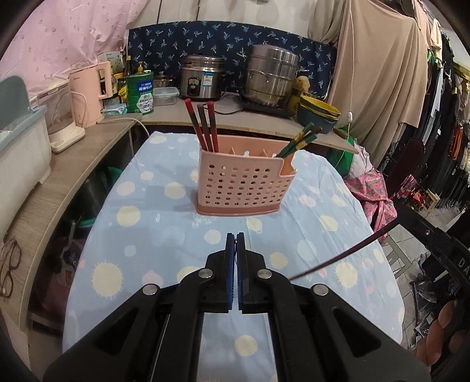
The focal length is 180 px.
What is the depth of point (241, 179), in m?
0.31
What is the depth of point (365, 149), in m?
1.16
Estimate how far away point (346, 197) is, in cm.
49.4
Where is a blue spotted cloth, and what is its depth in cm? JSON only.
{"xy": [162, 45], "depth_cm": 83.3}
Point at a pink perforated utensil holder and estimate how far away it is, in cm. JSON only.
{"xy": [235, 184], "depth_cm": 31.5}
